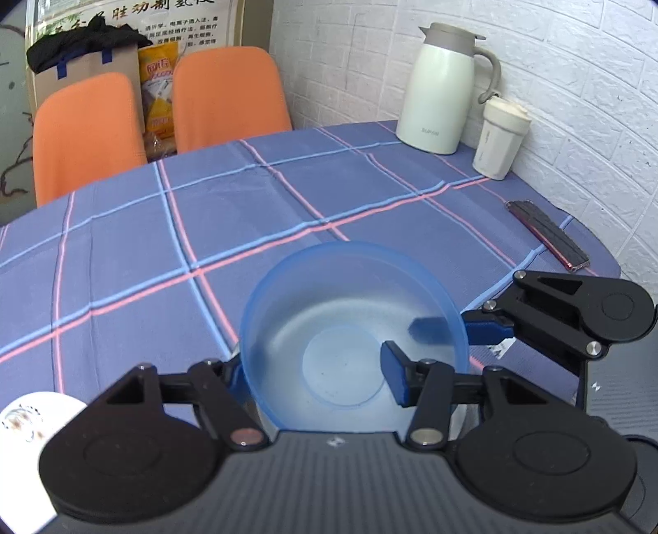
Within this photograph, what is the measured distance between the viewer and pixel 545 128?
42.7cm

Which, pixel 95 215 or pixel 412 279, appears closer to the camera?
pixel 412 279

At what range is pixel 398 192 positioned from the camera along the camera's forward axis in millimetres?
398

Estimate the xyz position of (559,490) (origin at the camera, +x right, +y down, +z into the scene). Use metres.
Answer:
(0.041, 0.041, 0.035)

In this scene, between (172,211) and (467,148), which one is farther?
(467,148)

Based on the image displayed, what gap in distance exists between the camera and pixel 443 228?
35.3 cm

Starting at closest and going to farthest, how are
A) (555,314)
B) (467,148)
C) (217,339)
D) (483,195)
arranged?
(555,314) < (217,339) < (483,195) < (467,148)

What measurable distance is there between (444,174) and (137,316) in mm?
471

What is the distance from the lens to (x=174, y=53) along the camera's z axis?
849 millimetres

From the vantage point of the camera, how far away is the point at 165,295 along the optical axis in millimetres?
233

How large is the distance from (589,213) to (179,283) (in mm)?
631

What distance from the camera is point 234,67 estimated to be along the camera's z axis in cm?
73.7

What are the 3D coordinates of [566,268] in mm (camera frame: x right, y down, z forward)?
(308, -6, 335)

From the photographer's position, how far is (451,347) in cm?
12.5

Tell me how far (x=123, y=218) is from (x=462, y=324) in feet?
1.21

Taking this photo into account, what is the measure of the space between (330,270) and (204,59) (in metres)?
0.91

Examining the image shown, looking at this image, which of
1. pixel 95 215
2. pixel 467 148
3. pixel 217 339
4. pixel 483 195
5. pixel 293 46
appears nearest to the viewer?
pixel 217 339

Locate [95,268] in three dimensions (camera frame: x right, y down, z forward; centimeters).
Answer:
(-25.0, -0.5, 23.8)

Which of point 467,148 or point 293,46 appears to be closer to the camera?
point 467,148

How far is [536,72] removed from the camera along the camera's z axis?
0.38m

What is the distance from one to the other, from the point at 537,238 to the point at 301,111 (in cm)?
99.7

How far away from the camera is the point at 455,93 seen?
1.499 feet

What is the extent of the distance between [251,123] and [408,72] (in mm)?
496
